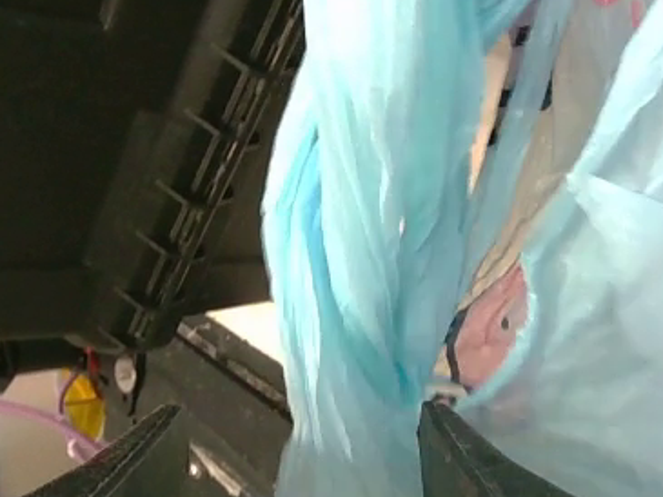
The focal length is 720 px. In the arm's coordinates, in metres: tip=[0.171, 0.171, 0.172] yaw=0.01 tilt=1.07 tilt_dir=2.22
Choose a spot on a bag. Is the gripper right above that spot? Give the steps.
Bag: pixel (366, 300)
Spot straight below the gripper: (322, 411)
Error right in the picture ≈ 0.012 m
Error up in the picture ≈ 0.024 m
Picture right, in the arm's axes = (cos(yaw), sin(yaw)) = (cos(0.01), sin(0.01)) = (1.000, 0.010)
Picture up, in the arm's axes = (-sin(yaw), cos(yaw)) = (-0.010, 1.000)
Move = error right × picture right + error up × picture up = 0.012 × (1.000, 0.010) + 0.024 × (-0.010, 1.000) = (0.012, 0.024) m
New position = tip + move = (0.171, 0.171) + (0.012, 0.024) = (0.183, 0.195) m
Length of the move = √(0.012² + 0.024²) = 0.027 m
Lined up (within 0.02 m)? 0.027 ≥ 0.02, so no
